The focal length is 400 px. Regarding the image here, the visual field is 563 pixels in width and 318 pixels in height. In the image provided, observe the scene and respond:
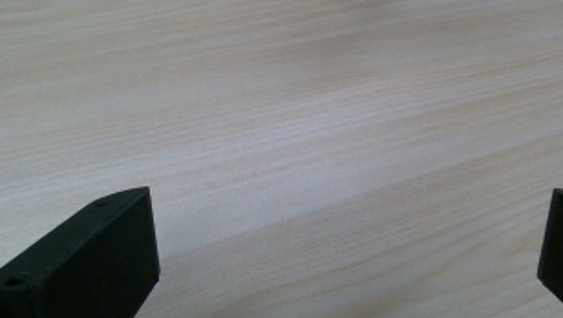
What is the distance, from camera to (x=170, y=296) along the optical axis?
13.7 centimetres

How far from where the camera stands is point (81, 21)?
20.3cm

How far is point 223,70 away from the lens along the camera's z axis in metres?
0.195

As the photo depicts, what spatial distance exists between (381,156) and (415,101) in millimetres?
42

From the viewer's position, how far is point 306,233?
0.155m

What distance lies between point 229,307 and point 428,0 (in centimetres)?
21.8

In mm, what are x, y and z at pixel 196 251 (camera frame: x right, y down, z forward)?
(-31, 34, 146)

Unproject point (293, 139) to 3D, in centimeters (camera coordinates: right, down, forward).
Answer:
(0.6, -0.8, 17.7)

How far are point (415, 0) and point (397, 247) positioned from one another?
0.167m

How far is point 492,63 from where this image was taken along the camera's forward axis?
22.3 centimetres

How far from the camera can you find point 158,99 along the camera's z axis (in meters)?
0.181

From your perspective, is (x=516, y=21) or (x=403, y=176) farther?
(x=516, y=21)

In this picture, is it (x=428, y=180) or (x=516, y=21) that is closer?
(x=428, y=180)

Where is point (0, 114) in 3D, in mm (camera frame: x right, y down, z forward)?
(-113, -18, 169)

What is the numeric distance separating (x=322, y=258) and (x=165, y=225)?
0.060 metres

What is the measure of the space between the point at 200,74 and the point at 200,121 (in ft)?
0.092

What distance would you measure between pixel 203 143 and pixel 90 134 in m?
0.045

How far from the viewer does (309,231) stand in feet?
0.509

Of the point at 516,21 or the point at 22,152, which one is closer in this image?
the point at 22,152

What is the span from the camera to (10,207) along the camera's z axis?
14.8cm

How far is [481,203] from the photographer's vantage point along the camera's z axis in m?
0.170
